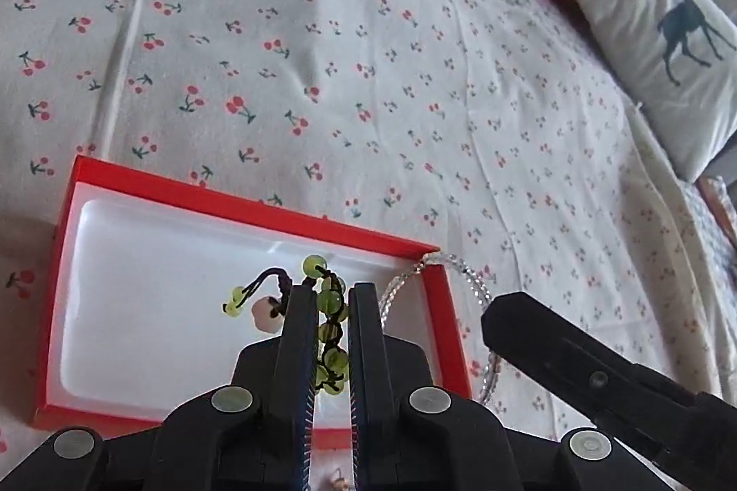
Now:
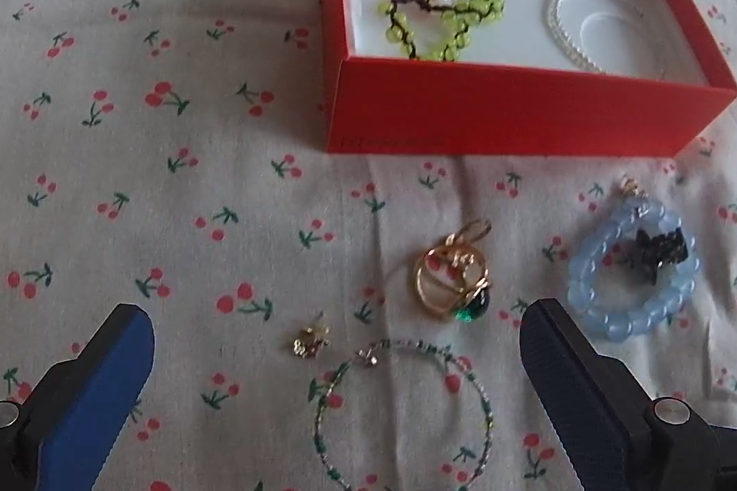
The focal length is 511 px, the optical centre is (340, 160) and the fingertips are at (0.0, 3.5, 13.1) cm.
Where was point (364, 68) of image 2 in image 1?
[60, 416]
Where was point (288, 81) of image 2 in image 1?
[3, 340]
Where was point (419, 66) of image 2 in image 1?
[116, 420]
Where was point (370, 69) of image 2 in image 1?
[67, 417]
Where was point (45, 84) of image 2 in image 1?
out of view
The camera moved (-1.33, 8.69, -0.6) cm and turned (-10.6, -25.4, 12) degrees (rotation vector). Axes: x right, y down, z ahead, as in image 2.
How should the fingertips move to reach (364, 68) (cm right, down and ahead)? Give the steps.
In image 1: (60, 416)
Lens distortion: too large to triangulate
Depth ~ 15.7 cm
Right of the camera = (x - centre x) * depth / focal length = (364 - 340) * 15.7 / 511 = 0.7 cm
Down from the camera = (y - centre y) * depth / focal length = (68 - 160) * 15.7 / 511 = -2.8 cm
Offset = (right, down, depth) - fingertips = (0.7, -2.8, 15.7) - (0.0, 3.5, 13.1) = (0.7, -6.3, 2.6) cm
Between the fingers? no
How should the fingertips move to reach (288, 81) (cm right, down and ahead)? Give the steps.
In image 1: (3, 340)
Lens distortion: too large to triangulate
Depth ~ 21.1 cm
Right of the camera = (x - centre x) * depth / focal length = (288 - 340) * 21.1 / 511 = -2.1 cm
Down from the camera = (y - centre y) * depth / focal length = (81 - 160) * 21.1 / 511 = -3.3 cm
Offset = (right, down, depth) - fingertips = (-2.1, -3.3, 21.1) - (0.0, 3.5, 13.1) = (-2.1, -6.8, 8.0) cm
Between the fingers? no
